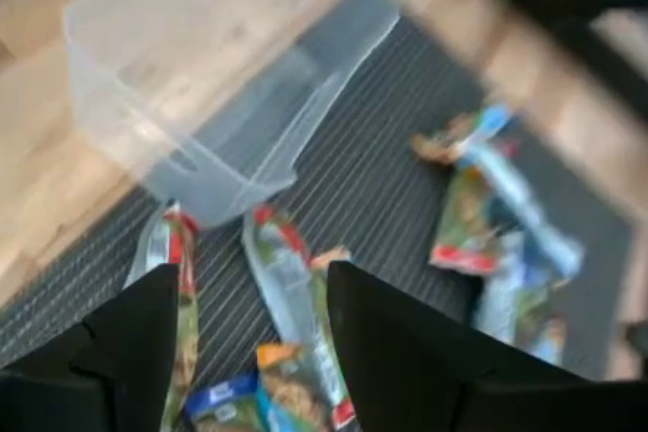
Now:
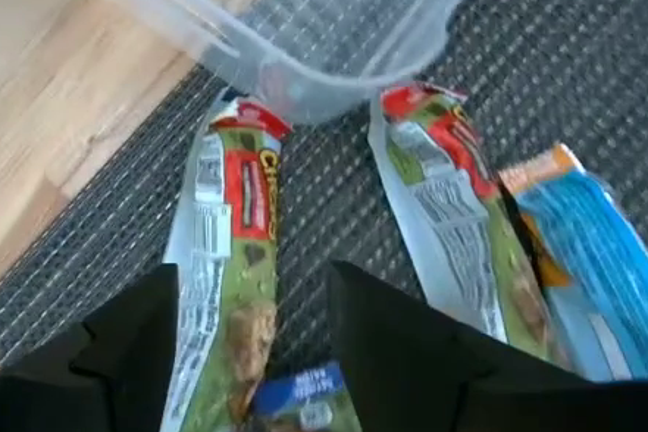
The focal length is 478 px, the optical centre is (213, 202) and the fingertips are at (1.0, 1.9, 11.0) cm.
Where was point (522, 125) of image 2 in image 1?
[317, 238]
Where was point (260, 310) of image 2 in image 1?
[188, 339]
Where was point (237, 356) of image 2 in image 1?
[177, 368]
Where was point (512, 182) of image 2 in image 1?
[321, 263]
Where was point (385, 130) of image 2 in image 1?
[254, 230]
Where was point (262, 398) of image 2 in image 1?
[189, 404]
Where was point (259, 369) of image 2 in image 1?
[189, 380]
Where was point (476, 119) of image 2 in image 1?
[297, 232]
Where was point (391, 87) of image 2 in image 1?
[255, 207]
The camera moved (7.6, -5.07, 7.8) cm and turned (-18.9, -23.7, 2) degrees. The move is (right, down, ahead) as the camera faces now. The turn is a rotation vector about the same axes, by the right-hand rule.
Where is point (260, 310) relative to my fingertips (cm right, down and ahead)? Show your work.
Match in image 1: (188, 339)
Lens distortion: small
Corrected for the turn = (188, 339) rotated by (18.9, 23.7, -2) degrees = (395, 176)
Shift in x = 395 − 260 = 135 px
Pixels from centre = 395 − 213 = 182 px
Depth = (focal length × move right − pixels from centre × move ahead) ÷ shift = (478 × 7.6 − 182 × 7.8) ÷ 135 = (3632.8 − 1419.6) ÷ 135 = 2213.2 ÷ 135 = 16.4 cm
Right of the camera = (x − centre x) × depth ÷ focal length = (260 − 213) × 16.4 ÷ 478 = 1.6 cm
Down from the camera = (y − centre y) × depth ÷ focal length = (310 − 202) × 16.4 ÷ 478 = 3.7 cm
Offset = (right, down, depth) − fingertips = (1.6, 3.7, 16.4) − (1.0, 1.9, 11.0) = (0.6, 1.8, 5.4) cm
Between the fingers? no
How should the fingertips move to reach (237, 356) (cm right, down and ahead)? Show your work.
Match in image 1: (177, 368)
Lens distortion: small
Corrected for the turn = (177, 368) rotated by (18.9, 23.7, -2) degrees = (382, 204)
Shift in y = 204 − 356 = -152 px
Pixels from centre = 204 − 202 = 2 px
Depth = (focal length × move down − pixels from centre × move ahead) ÷ shift = (478 × (-5.07) − 2 × 7.8) ÷ (-152) = (-2423.46 − 15.6) ÷ (-152) = -2439.06 ÷ (-152) = 16.0 cm
Right of the camera = (x − centre x) × depth ÷ focal length = (237 − 213) × 16.0 ÷ 478 = 0.8 cm
Down from the camera = (y − centre y) × depth ÷ focal length = (356 − 202) × 16.0 ÷ 478 = 5.2 cm
Offset = (right, down, depth) − fingertips = (0.8, 5.2, 16.0) − (1.0, 1.9, 11.0) = (-0.2, 3.3, 5.0) cm
Between the fingers? no
